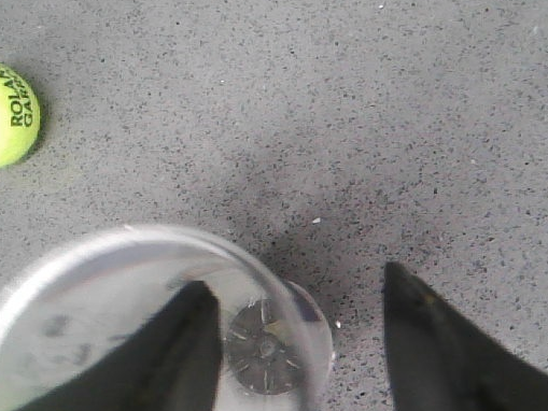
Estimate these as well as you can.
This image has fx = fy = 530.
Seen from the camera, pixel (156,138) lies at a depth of 35.4 cm.
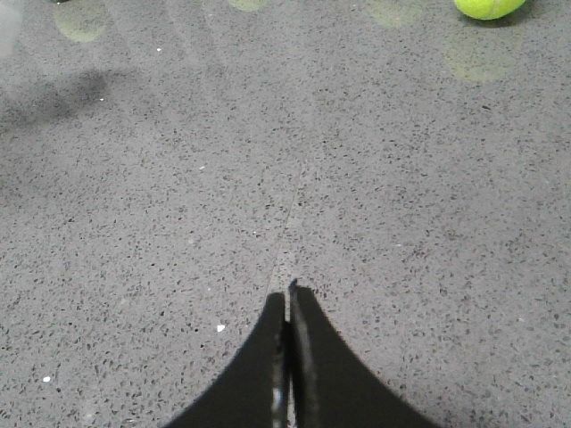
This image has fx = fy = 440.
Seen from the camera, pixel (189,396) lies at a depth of 22.9 cm.
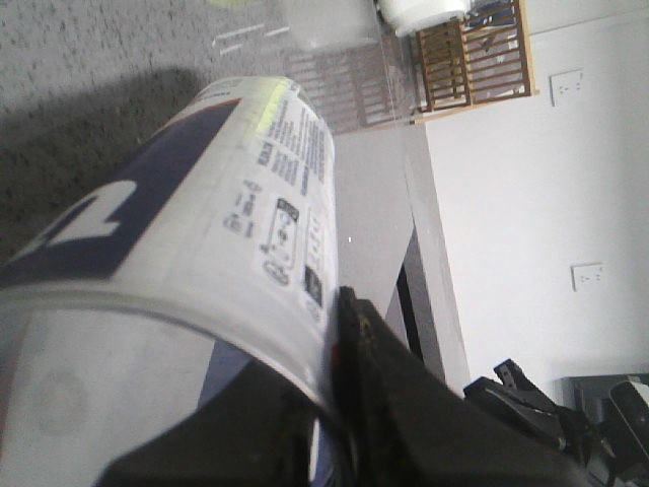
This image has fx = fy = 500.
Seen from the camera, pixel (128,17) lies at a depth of 22.3 cm.
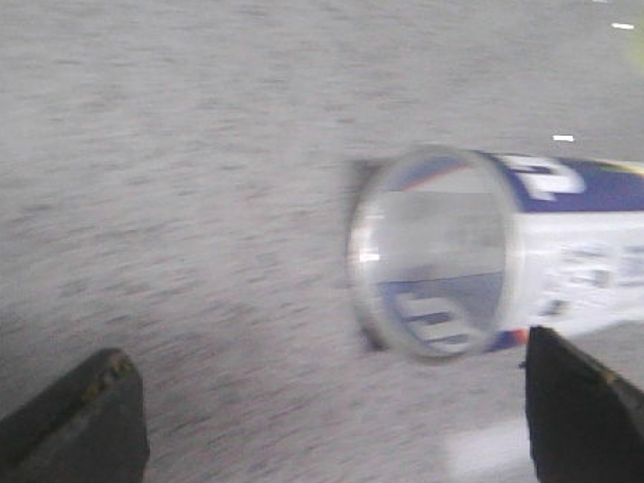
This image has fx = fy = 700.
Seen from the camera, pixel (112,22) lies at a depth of 23.3 cm.
